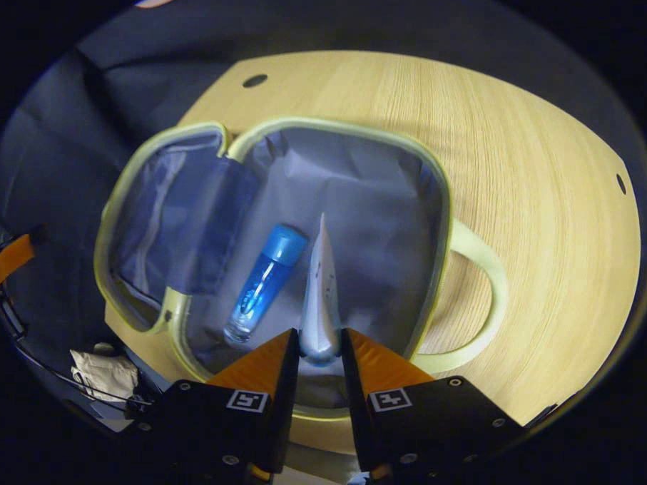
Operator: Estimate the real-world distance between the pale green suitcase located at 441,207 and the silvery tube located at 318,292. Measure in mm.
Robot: Roughly 118 millimetres.
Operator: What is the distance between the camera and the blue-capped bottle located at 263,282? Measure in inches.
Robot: Somewhere near 8.2 inches.
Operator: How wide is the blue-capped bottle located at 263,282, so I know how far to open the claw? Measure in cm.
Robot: Somewhere near 3.4 centimetres.
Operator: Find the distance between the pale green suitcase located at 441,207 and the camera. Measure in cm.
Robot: About 15.8 centimetres from the camera.
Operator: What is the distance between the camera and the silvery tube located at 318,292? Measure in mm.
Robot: Close to 138 millimetres.
